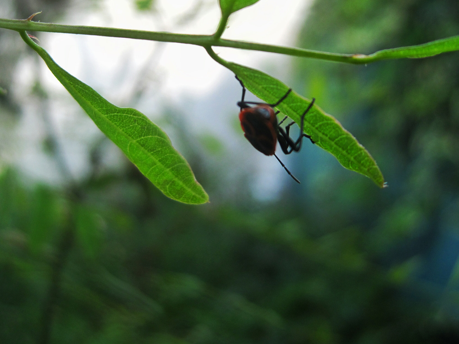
In camera coordinates, the green leaf at 132,137 has a depth of 6.5 centimeters.
Based on the photo, the length of the green leaf at 132,137 is estimated at 3.3 centimeters.
